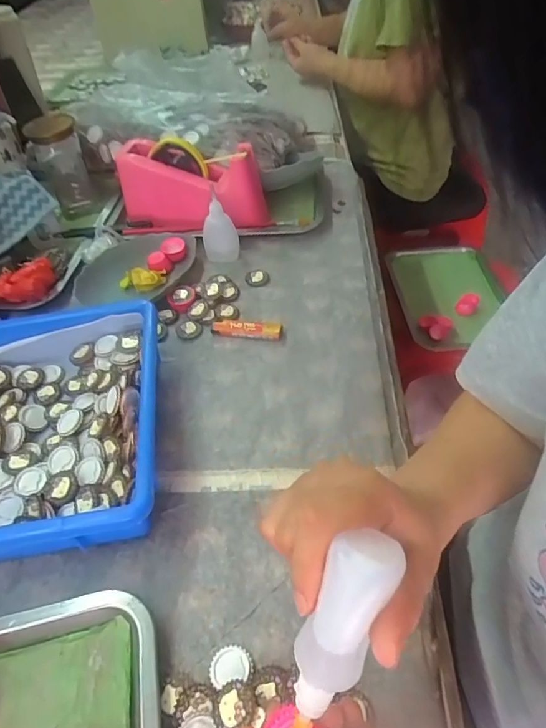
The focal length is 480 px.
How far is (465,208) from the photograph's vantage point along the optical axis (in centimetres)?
122.6

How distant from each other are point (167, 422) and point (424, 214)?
97.2 cm

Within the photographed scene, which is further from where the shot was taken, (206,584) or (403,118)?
(403,118)

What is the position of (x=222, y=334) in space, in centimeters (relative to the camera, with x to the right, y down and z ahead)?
(-5.6, -3.3, 53.6)

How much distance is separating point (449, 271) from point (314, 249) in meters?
0.552

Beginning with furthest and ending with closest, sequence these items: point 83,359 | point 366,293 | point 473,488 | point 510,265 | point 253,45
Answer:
point 510,265 > point 253,45 > point 366,293 > point 83,359 > point 473,488

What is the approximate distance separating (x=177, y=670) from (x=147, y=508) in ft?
0.354

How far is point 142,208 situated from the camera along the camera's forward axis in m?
0.647

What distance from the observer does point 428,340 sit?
86.3 centimetres

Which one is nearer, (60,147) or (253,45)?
(60,147)

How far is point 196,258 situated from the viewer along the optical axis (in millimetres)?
634

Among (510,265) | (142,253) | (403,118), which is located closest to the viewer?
(142,253)

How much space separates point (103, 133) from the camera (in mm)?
713

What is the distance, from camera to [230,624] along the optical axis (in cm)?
34.3

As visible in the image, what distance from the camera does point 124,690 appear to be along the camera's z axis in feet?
1.040

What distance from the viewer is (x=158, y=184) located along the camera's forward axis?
63.0cm

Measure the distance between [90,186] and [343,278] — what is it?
401 millimetres

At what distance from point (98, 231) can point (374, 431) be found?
437mm

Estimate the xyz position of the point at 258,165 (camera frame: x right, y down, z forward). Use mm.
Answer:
(-20, -269, 649)

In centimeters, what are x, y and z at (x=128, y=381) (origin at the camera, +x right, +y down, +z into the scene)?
(-13.1, 1.5, 43.5)

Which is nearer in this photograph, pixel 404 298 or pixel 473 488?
pixel 473 488

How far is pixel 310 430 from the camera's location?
0.444 metres

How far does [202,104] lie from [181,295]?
37.6 cm
